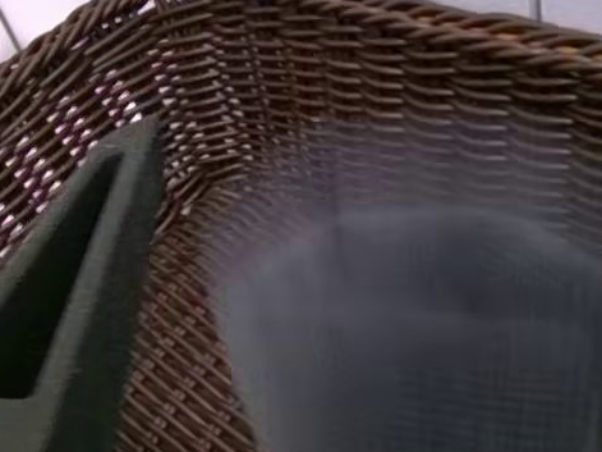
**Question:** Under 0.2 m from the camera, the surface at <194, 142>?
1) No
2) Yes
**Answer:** 1

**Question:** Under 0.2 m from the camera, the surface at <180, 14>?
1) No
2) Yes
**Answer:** 1

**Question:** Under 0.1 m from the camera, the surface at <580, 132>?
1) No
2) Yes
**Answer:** 1

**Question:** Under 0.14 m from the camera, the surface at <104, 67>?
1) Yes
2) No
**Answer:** 2

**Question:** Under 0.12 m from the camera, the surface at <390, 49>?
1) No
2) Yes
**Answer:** 1

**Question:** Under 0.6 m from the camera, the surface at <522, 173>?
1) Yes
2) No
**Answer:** 1

